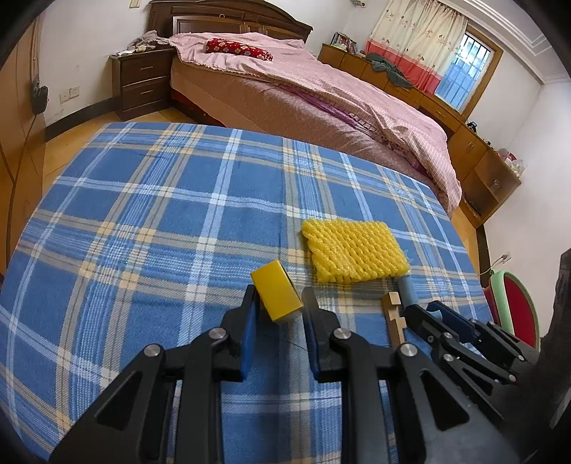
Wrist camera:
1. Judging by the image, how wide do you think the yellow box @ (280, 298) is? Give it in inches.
Around 0.7 inches, I'd say.
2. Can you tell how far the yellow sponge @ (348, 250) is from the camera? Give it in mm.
About 161 millimetres from the camera.
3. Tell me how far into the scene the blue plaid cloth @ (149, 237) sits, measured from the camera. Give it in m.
The camera is 0.138 metres from the blue plaid cloth @ (149, 237).
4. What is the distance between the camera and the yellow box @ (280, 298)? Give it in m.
I'd say 0.102 metres.
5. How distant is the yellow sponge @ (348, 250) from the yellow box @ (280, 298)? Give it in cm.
That's roughly 8.0 centimetres.
